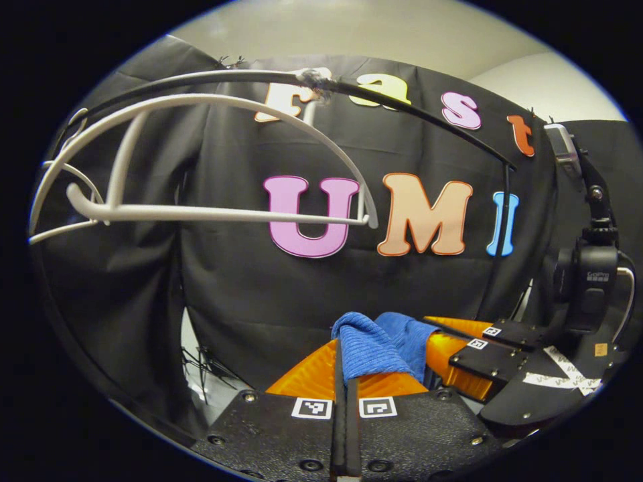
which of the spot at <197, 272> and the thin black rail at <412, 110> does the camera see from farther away The more distant is the spot at <197, 272>.
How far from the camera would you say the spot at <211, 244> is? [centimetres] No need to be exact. It's 70 cm away.
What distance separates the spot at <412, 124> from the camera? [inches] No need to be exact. That's 22 in.
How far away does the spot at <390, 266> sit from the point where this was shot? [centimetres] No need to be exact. I'd say 64 cm.
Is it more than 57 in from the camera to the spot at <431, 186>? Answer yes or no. No.
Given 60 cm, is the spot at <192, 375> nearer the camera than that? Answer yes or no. No.
